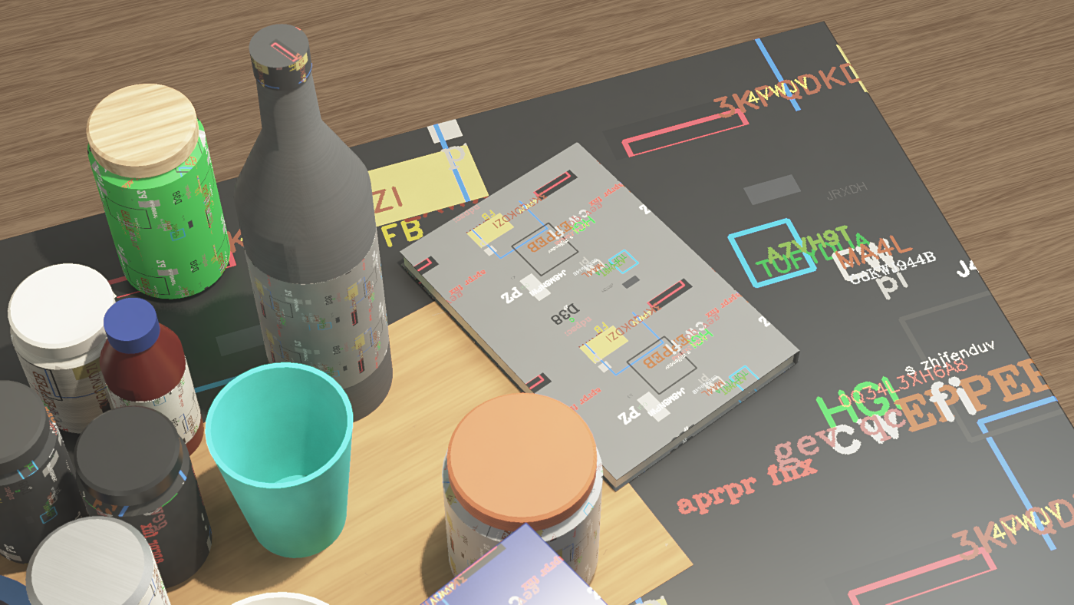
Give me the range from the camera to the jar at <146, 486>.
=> 100.2 cm
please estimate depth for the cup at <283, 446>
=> 110.9 cm
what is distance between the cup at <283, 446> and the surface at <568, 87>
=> 123.0 cm
